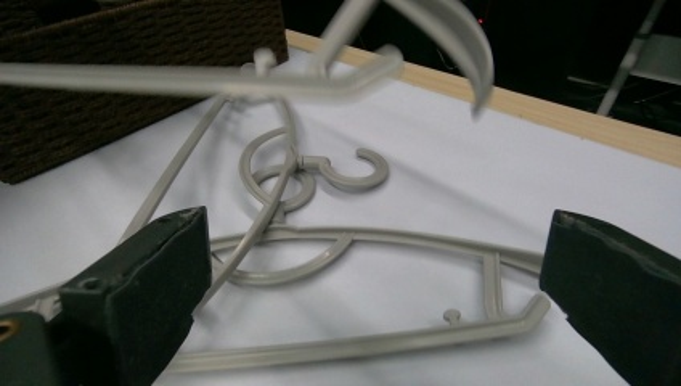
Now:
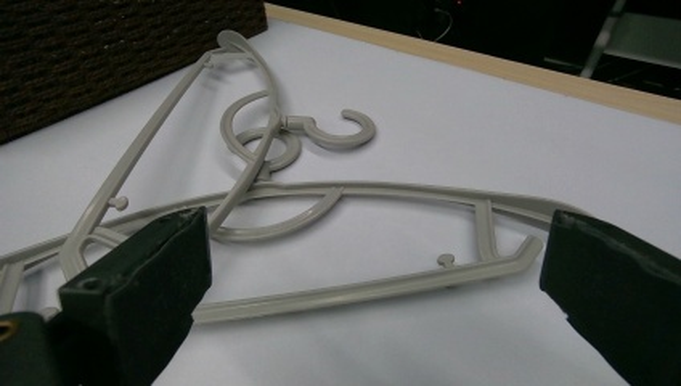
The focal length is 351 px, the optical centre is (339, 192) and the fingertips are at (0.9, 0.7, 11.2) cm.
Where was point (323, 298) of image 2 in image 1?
[331, 351]
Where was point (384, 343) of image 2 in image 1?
out of view
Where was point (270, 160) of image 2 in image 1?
[285, 200]
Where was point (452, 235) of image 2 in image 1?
[459, 289]
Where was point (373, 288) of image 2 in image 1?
[380, 343]
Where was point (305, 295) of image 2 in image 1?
[314, 346]
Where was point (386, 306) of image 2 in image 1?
[392, 361]
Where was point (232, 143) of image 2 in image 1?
[248, 183]
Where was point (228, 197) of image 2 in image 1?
[244, 239]
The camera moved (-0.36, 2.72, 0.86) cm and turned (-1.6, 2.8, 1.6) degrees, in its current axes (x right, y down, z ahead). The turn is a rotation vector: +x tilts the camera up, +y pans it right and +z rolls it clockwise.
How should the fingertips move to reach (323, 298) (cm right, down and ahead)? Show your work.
Match in image 1: (331, 351)
Lens distortion: small
Without the rotation = (331, 351) rotated by (1.6, -2.8, -1.6) degrees = (318, 340)
Shift in y = 340 − 298 = 42 px
Pixels from centre = 340 − 192 = 148 px
Depth = (focal length × move down − pixels from centre × move ahead) / shift = (351 × 2.72 − 148 × 0.86) / 42 = (954.72 − 127.28) / 42 = 827.44 / 42 = 19.7 cm
Right of the camera = (x − centre x) × depth / focal length = (323 − 339) × 19.7 / 351 = -0.9 cm
Down from the camera = (y − centre y) × depth / focal length = (298 − 192) × 19.7 / 351 = 5.9 cm
From the fingertips = (right, down, depth) − fingertips = (-0.9, 5.9, 19.7) − (0.9, 0.7, 11.2) = (-1.8, 5.2, 8.5) cm
Between the fingers? no
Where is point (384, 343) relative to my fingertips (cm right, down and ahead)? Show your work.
Match in image 1: out of view, so can't triangulate
Estimated depth ≈ 18.5 cm
Right of the camera = (x − centre x) × depth / focal length = (384 − 339) × 18.5 / 351 = 2.4 cm
Down from the camera = (y − centre y) × depth / focal length = (343 − 192) × 18.5 / 351 = 8.0 cm
From the fingertips = (right, down, depth) − fingertips = (2.4, 8.0, 18.5) − (0.9, 0.7, 11.2) = (1.5, 7.3, 7.3) cm
Between the fingers? no
